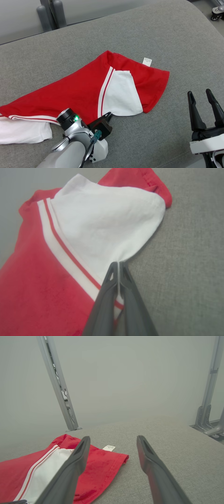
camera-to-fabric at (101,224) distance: 11.1 cm
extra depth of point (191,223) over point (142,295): 3.0 cm
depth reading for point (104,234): 11.0 cm
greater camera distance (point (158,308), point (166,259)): Point (166,259)
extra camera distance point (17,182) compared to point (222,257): 42.8 cm
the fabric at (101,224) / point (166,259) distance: 6.7 cm
